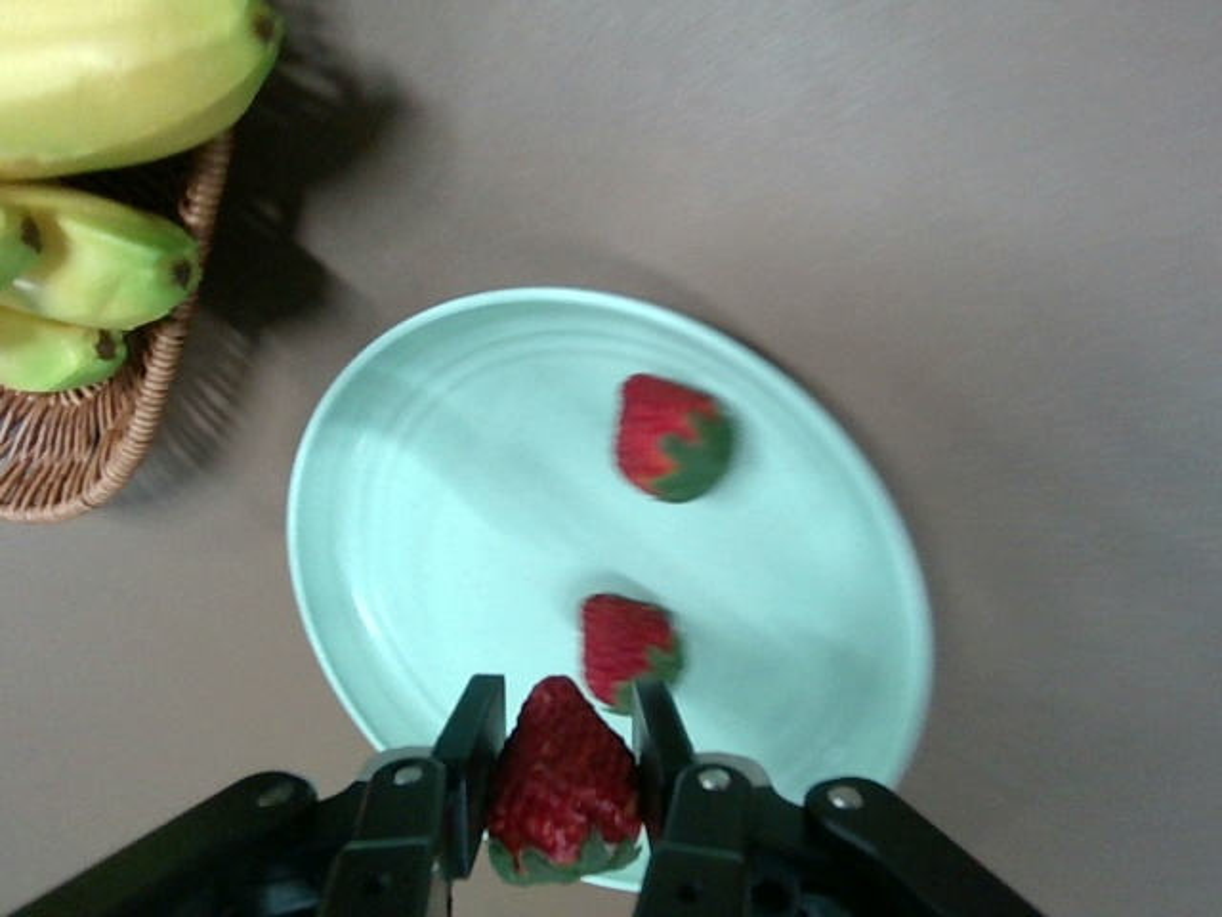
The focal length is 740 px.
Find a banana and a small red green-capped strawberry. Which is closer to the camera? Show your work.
Banana: pixel (111, 85), depth ≈ 15.8 cm
Small red green-capped strawberry: pixel (676, 430), depth ≈ 18.3 cm
Compare the depths: 15.8 < 18.3
Closer: banana
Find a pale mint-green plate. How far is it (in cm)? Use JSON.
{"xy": [464, 507], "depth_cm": 24.4}
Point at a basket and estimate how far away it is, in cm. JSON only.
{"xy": [73, 444], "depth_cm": 27.6}
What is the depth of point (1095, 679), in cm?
19.9
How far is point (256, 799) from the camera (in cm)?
10.7
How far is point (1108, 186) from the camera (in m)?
0.162
